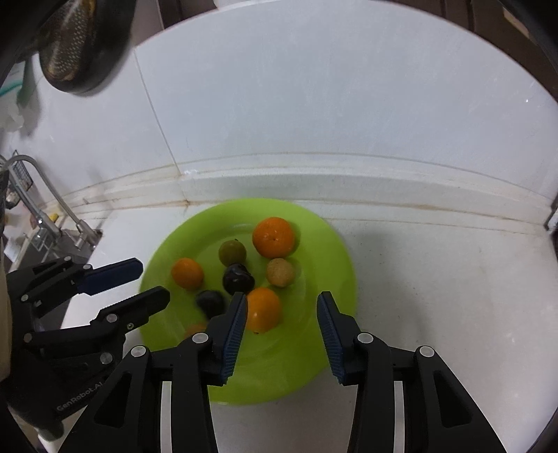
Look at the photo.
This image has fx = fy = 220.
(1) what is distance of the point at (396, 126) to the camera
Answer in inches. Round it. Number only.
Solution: 7
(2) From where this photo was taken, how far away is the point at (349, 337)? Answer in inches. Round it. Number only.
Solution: 3
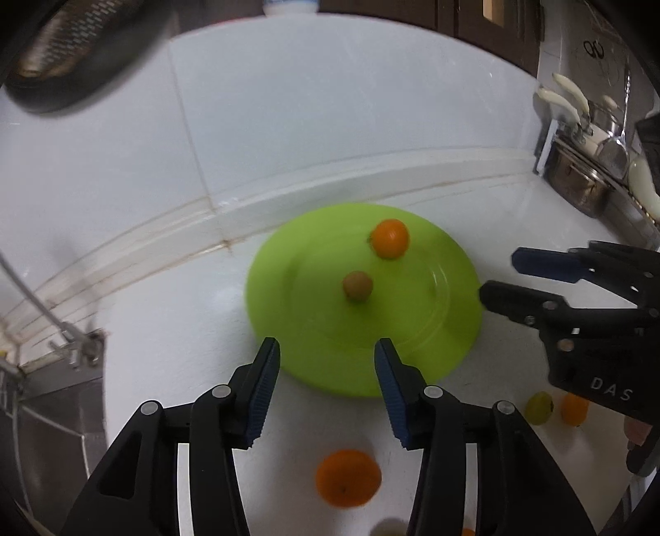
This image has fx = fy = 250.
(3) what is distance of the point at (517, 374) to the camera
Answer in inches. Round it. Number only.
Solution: 7
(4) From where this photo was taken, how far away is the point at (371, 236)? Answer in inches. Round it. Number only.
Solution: 10
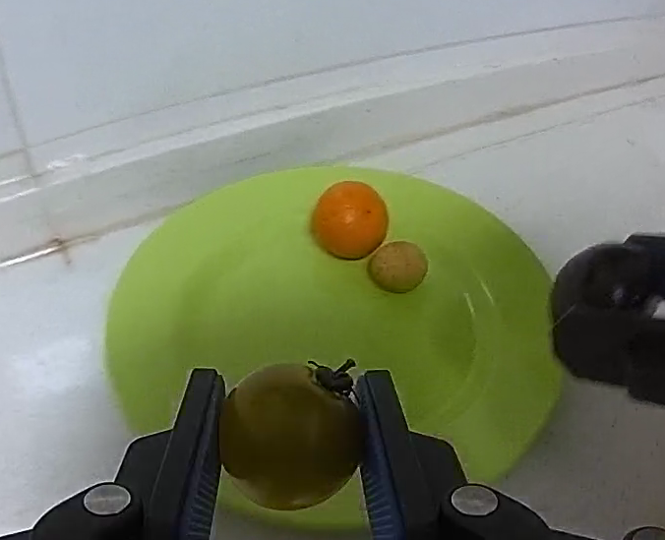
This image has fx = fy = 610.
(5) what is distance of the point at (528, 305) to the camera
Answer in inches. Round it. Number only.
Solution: 11
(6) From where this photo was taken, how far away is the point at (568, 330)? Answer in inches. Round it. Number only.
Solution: 5
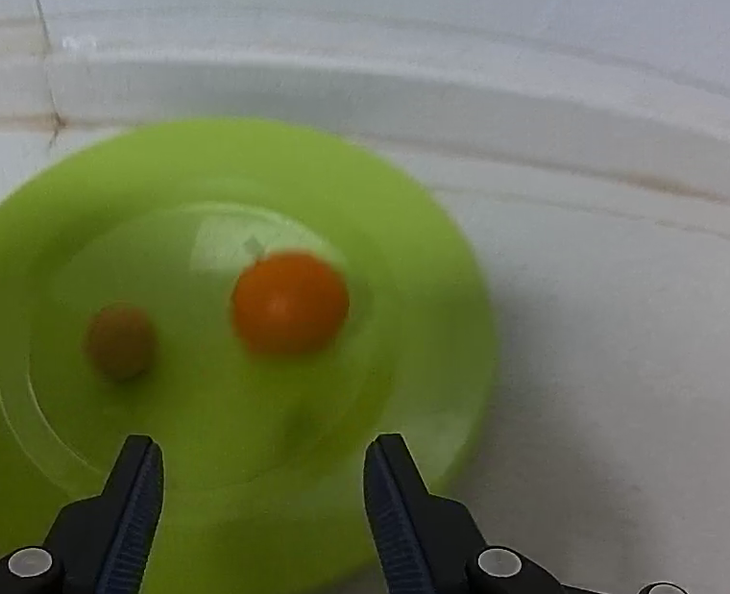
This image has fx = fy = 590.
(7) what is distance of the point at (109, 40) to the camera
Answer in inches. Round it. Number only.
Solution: 10
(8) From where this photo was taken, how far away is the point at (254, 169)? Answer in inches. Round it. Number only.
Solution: 10
